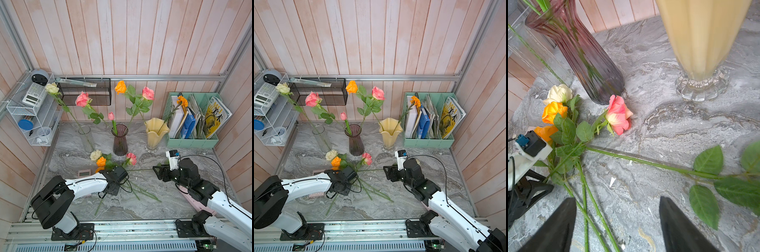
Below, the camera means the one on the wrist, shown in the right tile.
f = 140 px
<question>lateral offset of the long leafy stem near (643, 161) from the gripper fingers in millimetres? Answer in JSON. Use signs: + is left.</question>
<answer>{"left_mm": -44}</answer>
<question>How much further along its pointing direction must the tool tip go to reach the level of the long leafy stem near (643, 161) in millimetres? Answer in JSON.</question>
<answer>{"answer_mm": 147}</answer>
